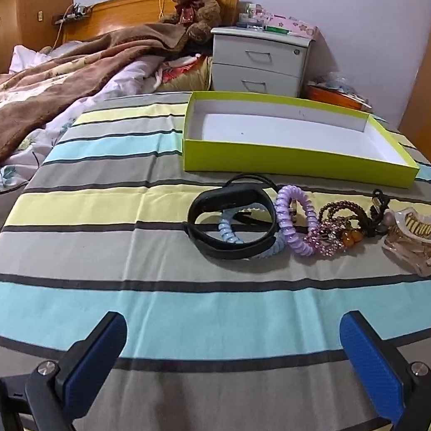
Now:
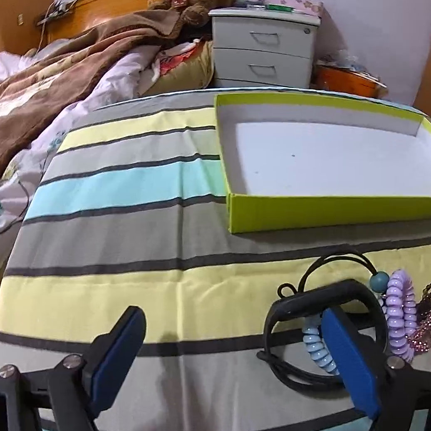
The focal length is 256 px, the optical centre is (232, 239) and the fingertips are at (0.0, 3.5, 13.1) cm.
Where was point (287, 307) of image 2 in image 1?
[205, 196]
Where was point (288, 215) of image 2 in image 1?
[224, 158]
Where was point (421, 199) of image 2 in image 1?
[340, 156]
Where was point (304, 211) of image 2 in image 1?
[235, 156]
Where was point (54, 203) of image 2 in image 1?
[67, 154]
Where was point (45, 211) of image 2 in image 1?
[60, 158]
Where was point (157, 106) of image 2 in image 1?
[152, 100]
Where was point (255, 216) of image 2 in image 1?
[201, 158]
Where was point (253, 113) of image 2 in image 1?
[222, 106]
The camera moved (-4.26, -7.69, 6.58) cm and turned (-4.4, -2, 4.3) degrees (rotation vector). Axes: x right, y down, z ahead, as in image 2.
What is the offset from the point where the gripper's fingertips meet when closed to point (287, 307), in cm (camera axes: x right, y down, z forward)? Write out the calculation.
In image 1: (205, 196)
Lens distortion: small
With the camera's turn undone = (205, 196) rotated by (4.4, 2, -4.3) degrees = (210, 178)
Parallax in y = 178 - 307 = -129 px
Pixels from centre = 178 - 239 = -61 px
Depth = (focal length × move down - pixels from centre × move ahead) / parallax = (256 × (-7.69) - (-61) × 6.58) / (-129) = (-1968.64 - (-401.38)) / (-129) = -1567.26 / (-129) = 12.1 cm
Right of the camera ≈ 2.8 cm
Down from the camera ≈ 3.4 cm
From the fingertips = (right, down, depth) - fingertips = (2.8, 3.4, 12.1) - (0.0, 3.5, 13.1) = (2.8, -0.1, -1.0) cm
If I closed now, would that point be between the fingertips? maybe
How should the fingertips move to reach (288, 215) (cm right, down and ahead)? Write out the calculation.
In image 1: (224, 158)
Lens distortion: small
With the camera's turn undone = (224, 158) rotated by (4.4, 2, -4.3) degrees = (226, 136)
Parallax in y = 136 - 215 = -79 px
Pixels from centre = 136 - 239 = -103 px
Depth = (focal length × move down - pixels from centre × move ahead) / parallax = (256 × (-7.69) - (-103) × 6.58) / (-79) = (-1968.64 - (-677.74)) / (-79) = -1290.9 / (-79) = 16.3 cm
Right of the camera ≈ 3.7 cm
Down from the camera ≈ -1.6 cm
From the fingertips = (right, down, depth) - fingertips = (3.7, -1.6, 16.3) - (0.0, 3.5, 13.1) = (3.7, -5.1, 3.2) cm
If I closed now, would that point be between the fingertips? no
